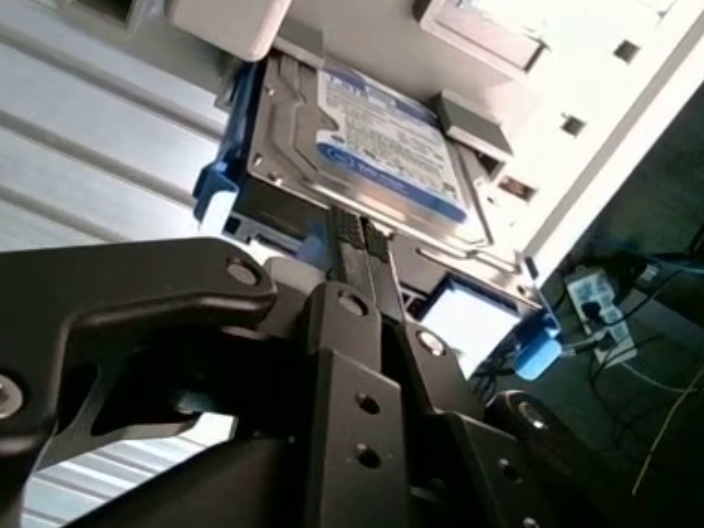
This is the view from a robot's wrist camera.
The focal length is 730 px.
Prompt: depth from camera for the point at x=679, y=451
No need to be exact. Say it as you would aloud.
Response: sixty-four inches

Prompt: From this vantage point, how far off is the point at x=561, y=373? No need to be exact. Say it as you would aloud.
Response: fifty-nine inches

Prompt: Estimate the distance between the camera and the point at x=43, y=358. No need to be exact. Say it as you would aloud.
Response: three inches

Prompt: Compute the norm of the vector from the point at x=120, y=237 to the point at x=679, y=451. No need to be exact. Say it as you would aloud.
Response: sixty-two inches

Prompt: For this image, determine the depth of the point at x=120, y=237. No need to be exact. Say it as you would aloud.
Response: fifteen inches

